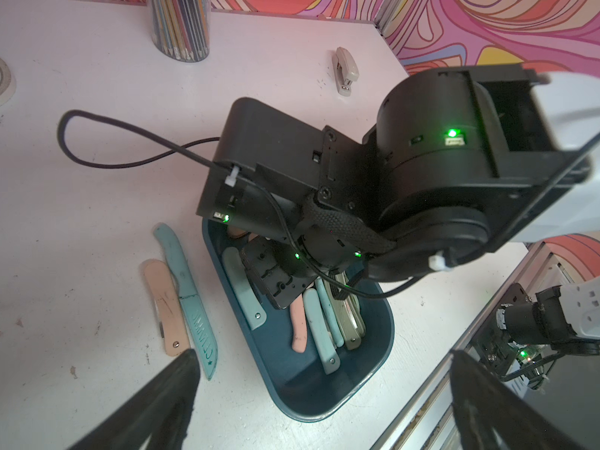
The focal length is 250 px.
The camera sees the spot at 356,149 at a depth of 142 millimeters.
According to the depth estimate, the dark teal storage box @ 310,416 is 221 millimeters from the camera.
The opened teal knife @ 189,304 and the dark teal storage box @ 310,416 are 160 millimeters apart.
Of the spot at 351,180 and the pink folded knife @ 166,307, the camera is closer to the spot at 351,180.
